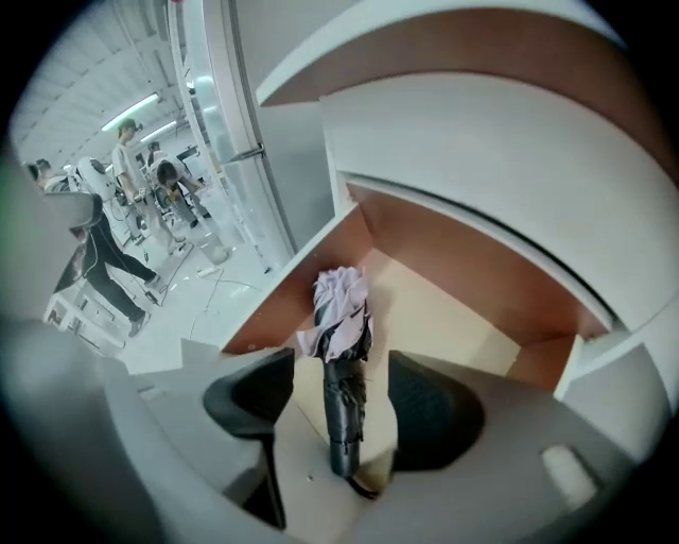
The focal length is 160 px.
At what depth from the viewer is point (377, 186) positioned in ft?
0.473

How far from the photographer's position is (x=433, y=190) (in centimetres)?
9.6

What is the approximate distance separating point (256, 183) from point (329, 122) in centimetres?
22.3

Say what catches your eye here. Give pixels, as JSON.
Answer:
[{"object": "umbrella", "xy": [342, 372]}]

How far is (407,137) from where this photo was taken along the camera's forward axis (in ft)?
0.272

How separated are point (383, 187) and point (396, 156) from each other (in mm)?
40

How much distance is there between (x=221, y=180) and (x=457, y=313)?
0.932 m

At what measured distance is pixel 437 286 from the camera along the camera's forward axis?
0.208m

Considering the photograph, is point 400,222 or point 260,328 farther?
point 260,328

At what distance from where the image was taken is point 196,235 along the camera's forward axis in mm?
1586

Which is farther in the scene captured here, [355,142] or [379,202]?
[379,202]

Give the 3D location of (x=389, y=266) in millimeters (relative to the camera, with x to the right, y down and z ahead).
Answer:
(77, -10, 250)

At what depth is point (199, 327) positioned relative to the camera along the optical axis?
0.799 metres

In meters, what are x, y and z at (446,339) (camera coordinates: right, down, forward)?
(0.134, 0.086, 0.176)

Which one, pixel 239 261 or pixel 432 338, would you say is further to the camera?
pixel 239 261

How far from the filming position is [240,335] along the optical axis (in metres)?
0.179

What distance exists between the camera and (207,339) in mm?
757
